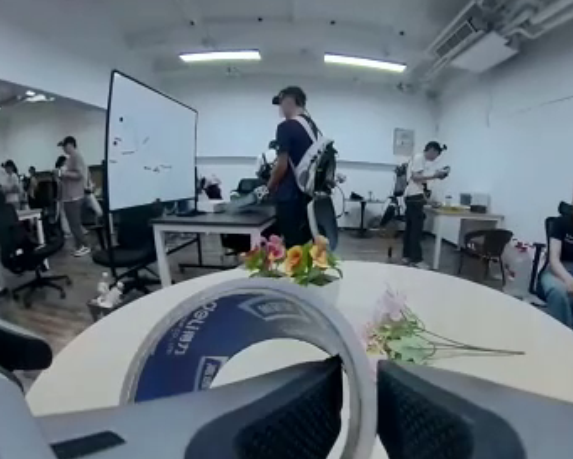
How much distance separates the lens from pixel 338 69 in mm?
4332

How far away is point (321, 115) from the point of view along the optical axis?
4.677 metres

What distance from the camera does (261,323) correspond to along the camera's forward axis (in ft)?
0.413

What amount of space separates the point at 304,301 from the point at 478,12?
3810 millimetres

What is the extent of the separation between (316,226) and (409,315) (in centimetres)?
154.3

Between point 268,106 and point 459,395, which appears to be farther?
point 268,106

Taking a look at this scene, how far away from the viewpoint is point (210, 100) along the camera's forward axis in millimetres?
4823

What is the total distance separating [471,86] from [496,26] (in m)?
1.556

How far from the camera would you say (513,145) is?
2.369 metres

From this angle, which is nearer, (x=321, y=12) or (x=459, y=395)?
(x=459, y=395)

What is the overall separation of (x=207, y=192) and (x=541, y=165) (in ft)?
12.701

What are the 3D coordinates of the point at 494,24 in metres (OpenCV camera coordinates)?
(2.284, -2.558, 1.875)

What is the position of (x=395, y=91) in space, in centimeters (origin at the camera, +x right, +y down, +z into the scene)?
(209.2, -287.8, 449.4)

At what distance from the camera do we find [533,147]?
201.0cm

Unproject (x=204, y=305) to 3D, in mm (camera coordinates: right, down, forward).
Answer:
(-41, 36, 123)

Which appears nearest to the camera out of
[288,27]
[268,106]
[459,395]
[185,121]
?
[459,395]

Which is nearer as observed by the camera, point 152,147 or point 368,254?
point 152,147

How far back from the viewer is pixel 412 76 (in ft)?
13.462

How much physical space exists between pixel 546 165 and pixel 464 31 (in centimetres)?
195.4

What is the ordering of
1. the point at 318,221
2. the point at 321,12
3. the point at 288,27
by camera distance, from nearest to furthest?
the point at 318,221, the point at 321,12, the point at 288,27

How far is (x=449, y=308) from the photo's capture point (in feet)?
1.593

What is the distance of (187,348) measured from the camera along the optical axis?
12.1 cm

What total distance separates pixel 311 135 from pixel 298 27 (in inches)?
122.06
